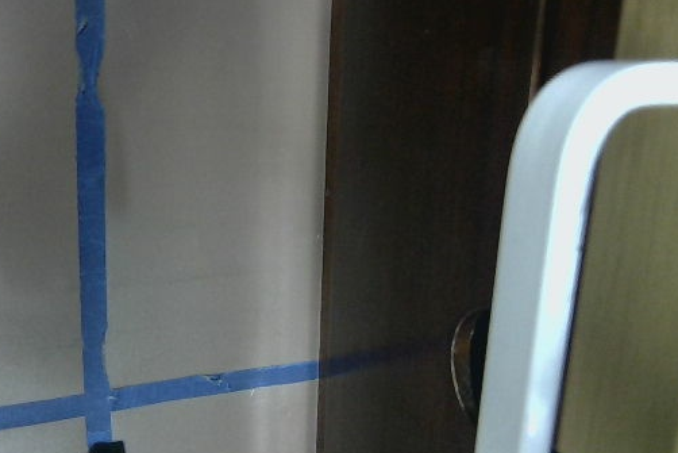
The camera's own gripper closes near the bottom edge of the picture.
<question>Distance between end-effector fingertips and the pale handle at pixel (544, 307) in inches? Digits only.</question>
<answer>2.8</answer>
